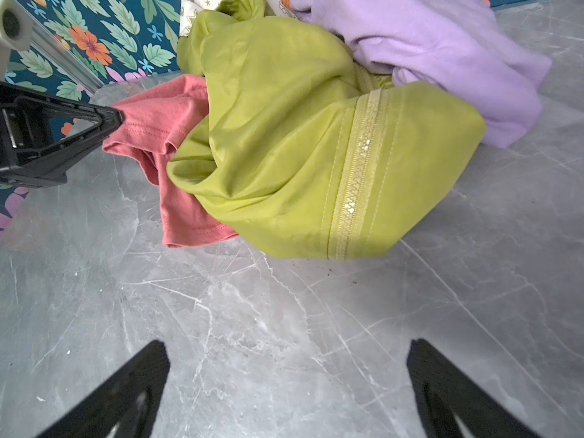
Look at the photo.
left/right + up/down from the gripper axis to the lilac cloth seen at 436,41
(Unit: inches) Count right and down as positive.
[+4, -4]

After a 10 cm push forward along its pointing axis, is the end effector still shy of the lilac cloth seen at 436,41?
Yep.

